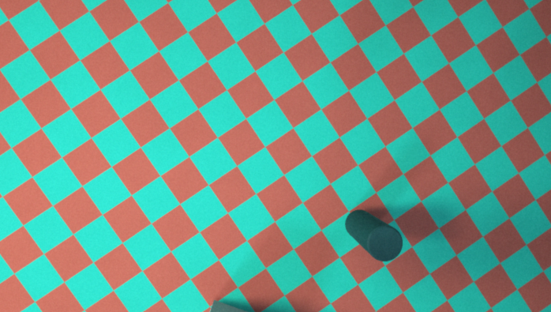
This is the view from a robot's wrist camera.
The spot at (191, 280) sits 27.2 centimetres from the camera.
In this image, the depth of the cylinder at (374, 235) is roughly 21.5 centimetres.
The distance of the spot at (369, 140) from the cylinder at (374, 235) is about 8.8 centimetres.
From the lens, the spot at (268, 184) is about 27.2 centimetres away.
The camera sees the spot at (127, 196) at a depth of 26.9 centimetres.
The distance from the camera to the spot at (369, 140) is 27.5 centimetres.
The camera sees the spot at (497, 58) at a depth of 27.7 centimetres.
